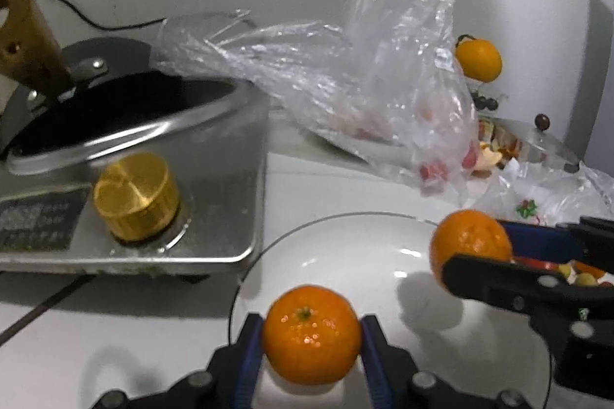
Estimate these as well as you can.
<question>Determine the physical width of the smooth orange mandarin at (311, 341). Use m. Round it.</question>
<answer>roughly 0.04 meters</answer>
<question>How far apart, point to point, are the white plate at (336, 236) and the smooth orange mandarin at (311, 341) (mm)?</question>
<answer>Roughly 109 millimeters.</answer>
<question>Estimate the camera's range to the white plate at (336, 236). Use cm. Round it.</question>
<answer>It's about 20 centimeters away.</answer>
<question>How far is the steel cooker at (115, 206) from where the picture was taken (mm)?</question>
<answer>The camera is 105 millimeters from the steel cooker at (115, 206).</answer>
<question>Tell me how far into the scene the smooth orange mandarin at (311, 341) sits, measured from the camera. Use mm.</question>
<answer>100 millimeters, roughly.</answer>
